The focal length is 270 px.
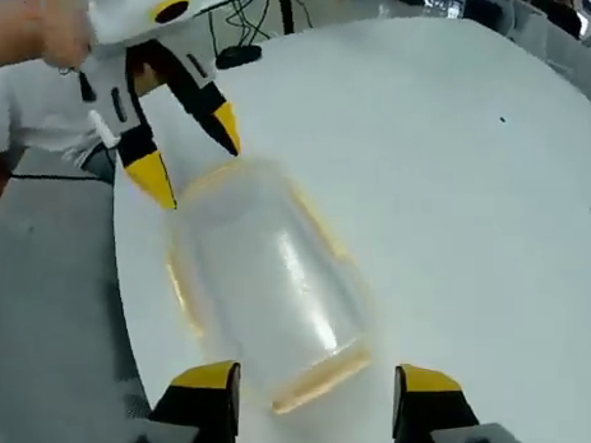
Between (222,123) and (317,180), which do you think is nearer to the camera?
(222,123)

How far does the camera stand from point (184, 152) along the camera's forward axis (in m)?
0.355

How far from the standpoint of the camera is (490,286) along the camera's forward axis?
0.202 m

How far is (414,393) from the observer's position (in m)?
0.075

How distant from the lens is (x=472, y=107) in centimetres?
33.7

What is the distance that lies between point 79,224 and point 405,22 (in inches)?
33.93

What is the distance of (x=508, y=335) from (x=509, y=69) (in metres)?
0.622

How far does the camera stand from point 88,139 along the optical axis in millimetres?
561

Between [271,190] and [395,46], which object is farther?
[395,46]

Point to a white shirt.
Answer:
(23, 101)

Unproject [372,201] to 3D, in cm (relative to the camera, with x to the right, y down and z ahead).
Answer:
(7.9, -2.1, 26.9)

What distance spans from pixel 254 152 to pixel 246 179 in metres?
0.044

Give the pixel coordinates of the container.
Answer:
[266,280]

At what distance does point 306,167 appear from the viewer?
0.997ft

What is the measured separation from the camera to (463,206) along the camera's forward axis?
25.0 centimetres

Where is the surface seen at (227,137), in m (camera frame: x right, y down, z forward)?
(-0.059, -0.073, 0.221)

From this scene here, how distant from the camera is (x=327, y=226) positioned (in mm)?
261

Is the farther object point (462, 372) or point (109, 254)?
point (109, 254)

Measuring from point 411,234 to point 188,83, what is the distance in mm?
244
